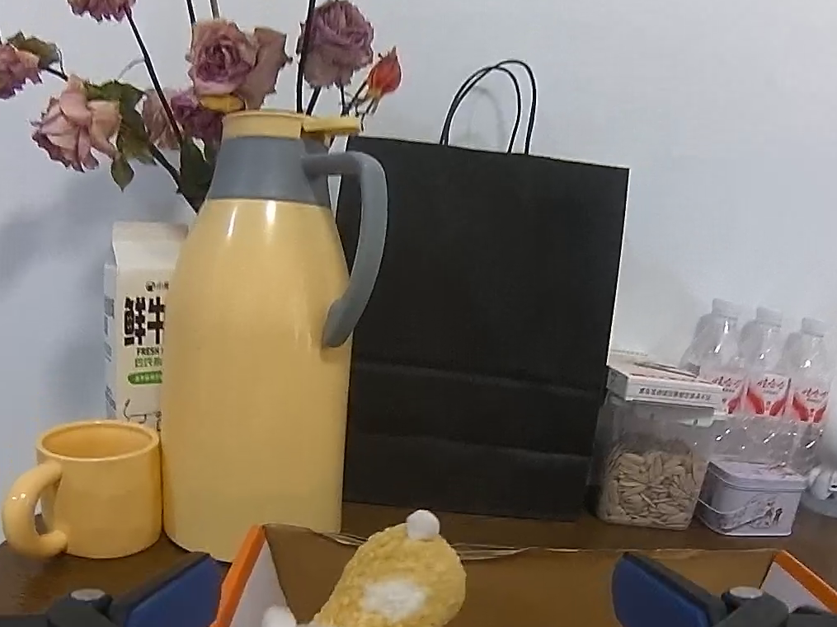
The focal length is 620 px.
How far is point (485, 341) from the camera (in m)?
0.532
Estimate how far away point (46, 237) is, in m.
0.612
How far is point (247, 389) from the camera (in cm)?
38.8
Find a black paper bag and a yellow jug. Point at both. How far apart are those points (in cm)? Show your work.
Black paper bag: pixel (483, 333), depth ≈ 53.1 cm
Yellow jug: pixel (267, 302), depth ≈ 37.9 cm
Gap in the image plane ≈ 15.2 cm
Depth gap = 53.1 − 37.9 = 15.2 cm
Total distance = √(gap in the image plane² + depth gap²) = √(15.2² + 15.2²) = 21.5 cm
